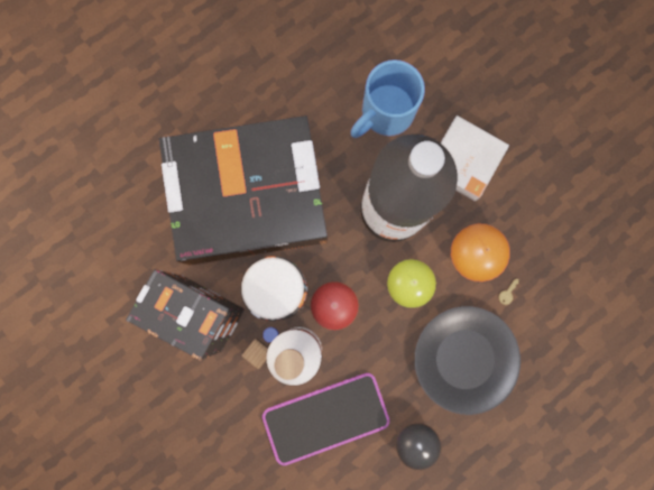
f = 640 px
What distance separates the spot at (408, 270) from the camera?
approximately 32.4 in
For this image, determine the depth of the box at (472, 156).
approximately 34.0 in
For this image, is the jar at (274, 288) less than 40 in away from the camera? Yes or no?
yes
